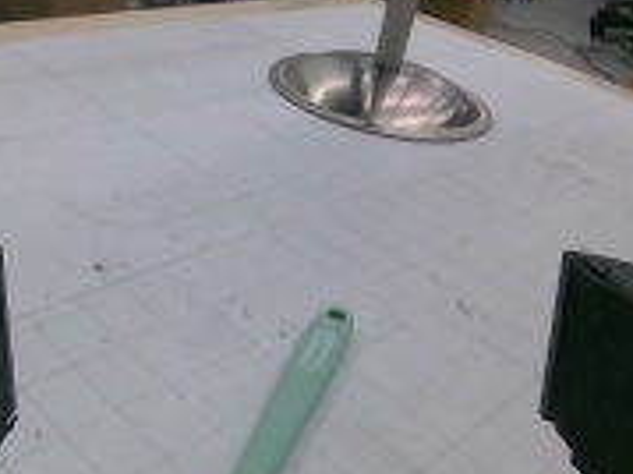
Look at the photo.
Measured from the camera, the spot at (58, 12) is 216 cm away.
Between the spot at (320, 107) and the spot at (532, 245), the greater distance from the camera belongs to the spot at (320, 107).
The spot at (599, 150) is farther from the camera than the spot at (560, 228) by 11 cm.
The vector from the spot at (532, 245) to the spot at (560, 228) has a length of 3 cm.
